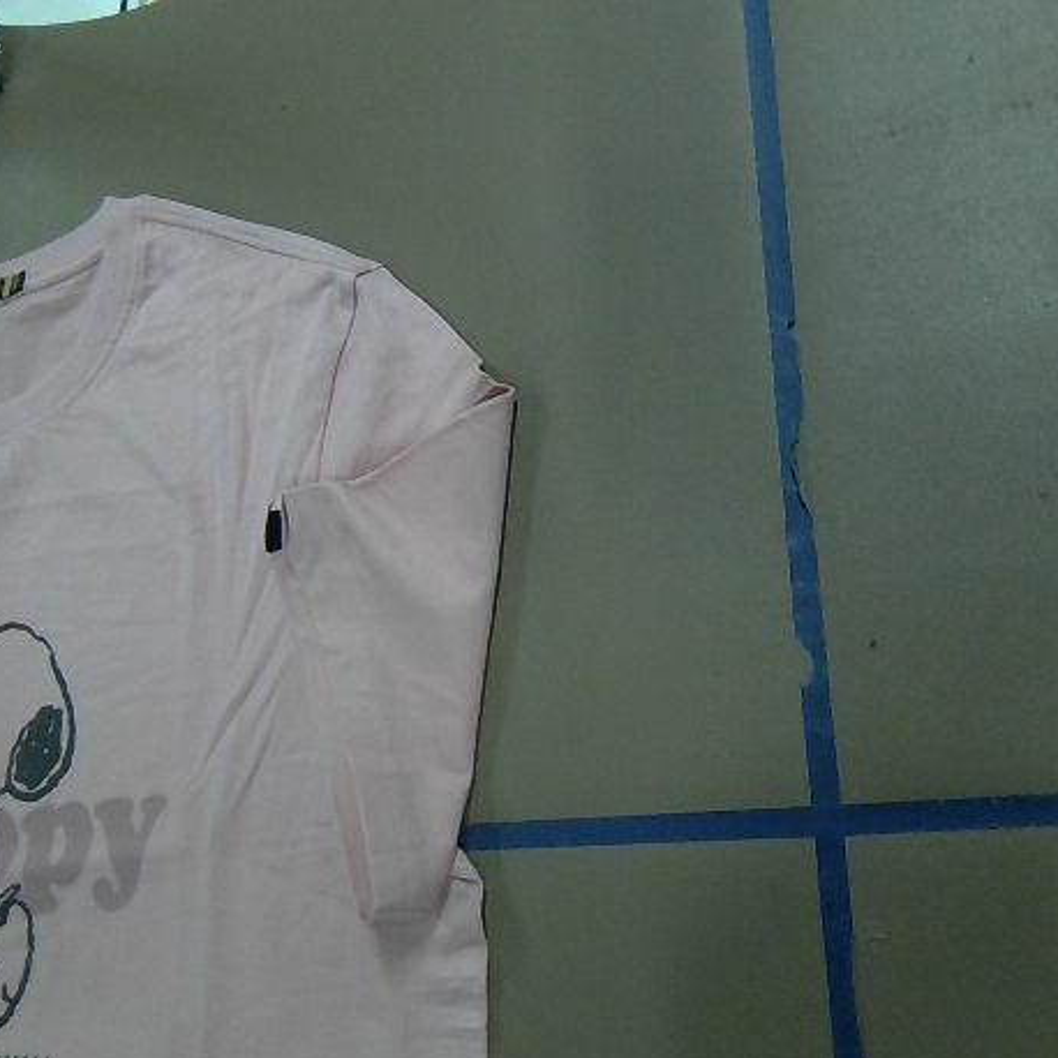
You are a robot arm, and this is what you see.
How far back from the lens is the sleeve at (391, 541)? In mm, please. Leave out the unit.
421

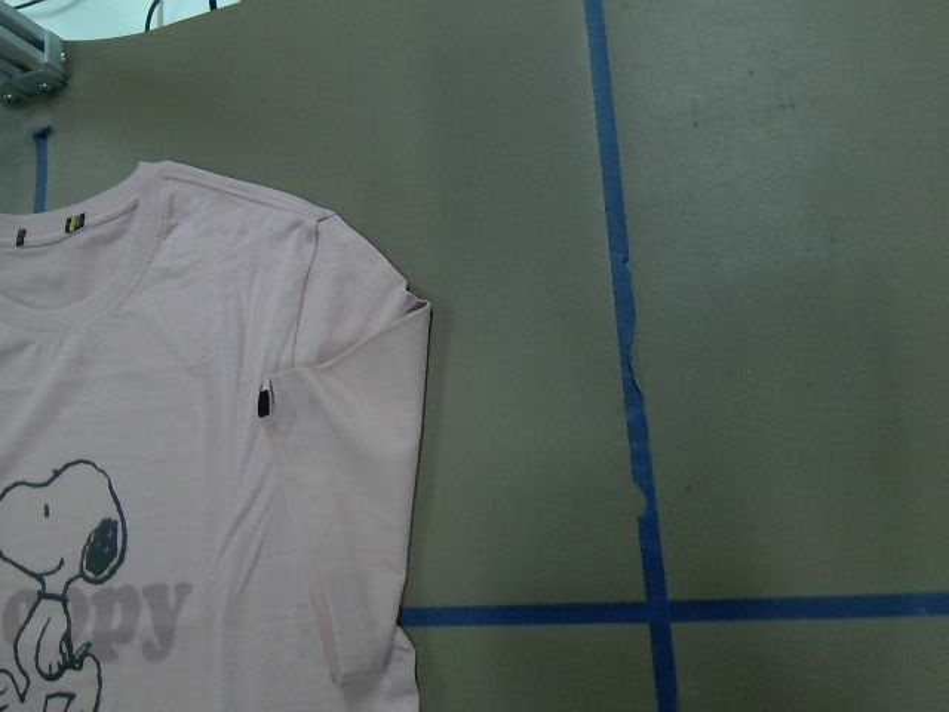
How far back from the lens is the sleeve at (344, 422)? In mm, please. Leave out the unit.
387

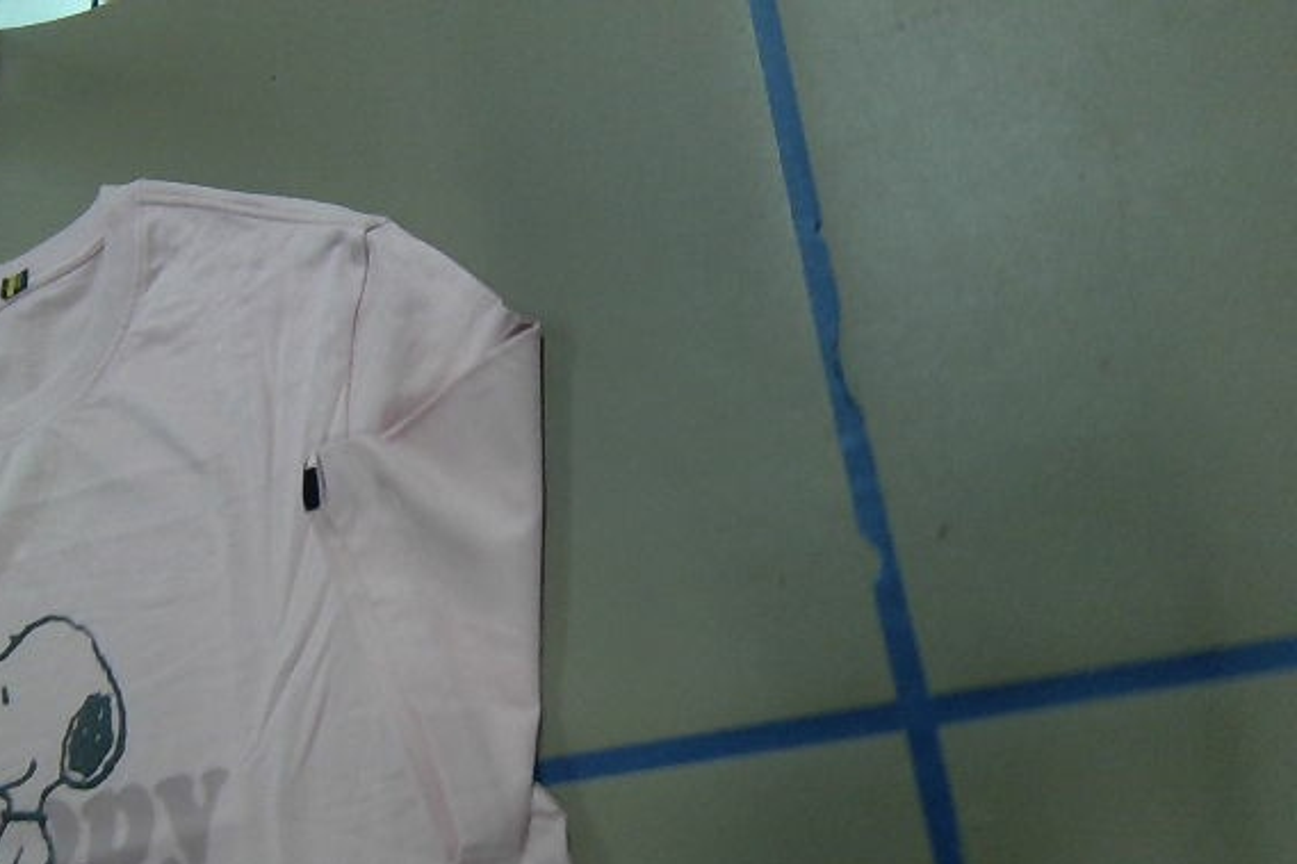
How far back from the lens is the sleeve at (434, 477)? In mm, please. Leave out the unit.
410

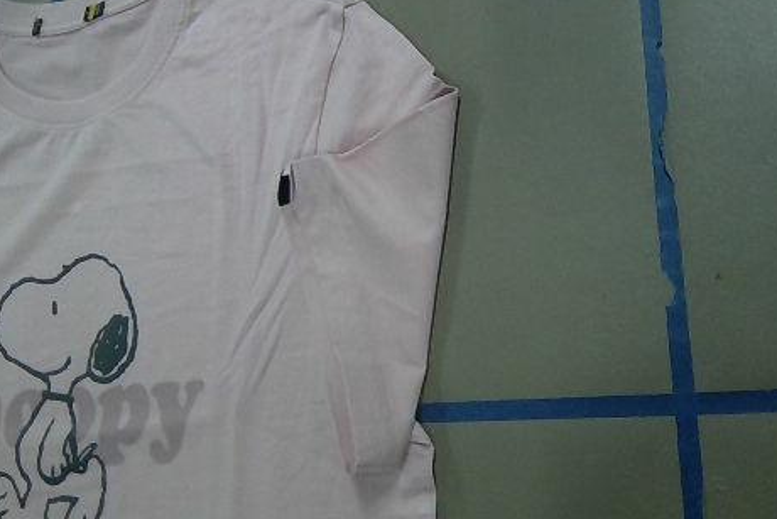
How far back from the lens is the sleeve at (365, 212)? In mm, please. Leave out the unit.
425

